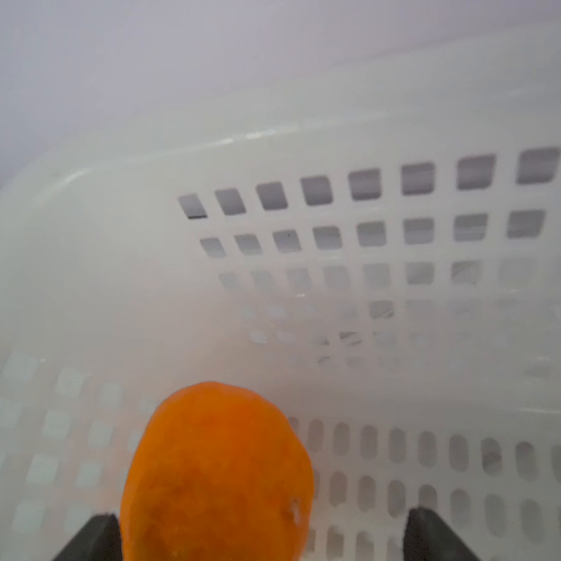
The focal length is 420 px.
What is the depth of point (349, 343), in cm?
13.5
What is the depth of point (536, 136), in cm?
7.3
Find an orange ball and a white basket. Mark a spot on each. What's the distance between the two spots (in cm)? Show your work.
Orange ball: pixel (220, 480), depth ≈ 10.4 cm
White basket: pixel (517, 249), depth ≈ 9.2 cm
Difference in the image plane ≈ 8.4 cm
Depth difference = 10.4 - 9.2 = 1.2 cm
Distance = √(difference in the image plane² + depth difference²) = √(8.4² + 1.2²) = 8.5 cm
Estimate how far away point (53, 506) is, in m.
0.104
